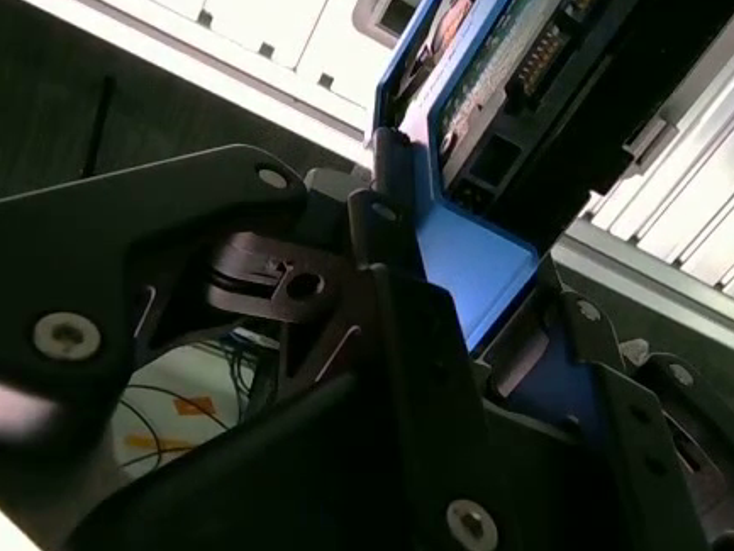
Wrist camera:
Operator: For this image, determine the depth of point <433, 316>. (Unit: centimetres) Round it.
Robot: Approximately 9 cm.
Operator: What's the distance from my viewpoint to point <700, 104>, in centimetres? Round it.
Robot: The camera is 40 cm from point <700, 104>.
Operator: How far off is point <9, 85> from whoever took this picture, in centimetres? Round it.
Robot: Maybe 129 cm.
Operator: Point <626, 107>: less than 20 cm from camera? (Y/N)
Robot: Y
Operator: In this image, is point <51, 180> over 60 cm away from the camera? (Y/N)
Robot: Y
